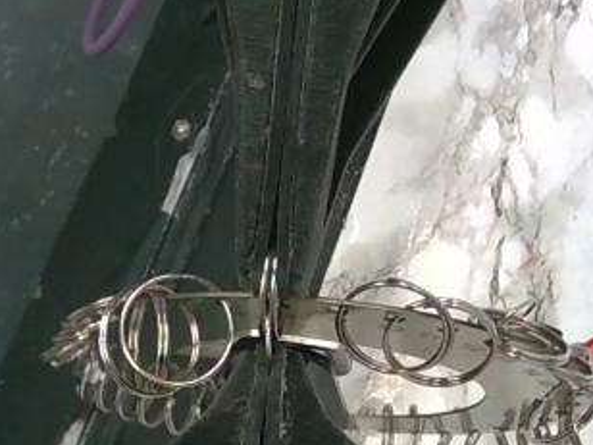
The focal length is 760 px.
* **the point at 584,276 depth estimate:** 327mm.
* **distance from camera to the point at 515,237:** 344mm.
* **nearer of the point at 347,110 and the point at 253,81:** The point at 253,81.
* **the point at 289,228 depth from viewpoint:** 125mm.
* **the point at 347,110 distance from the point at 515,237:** 221mm.
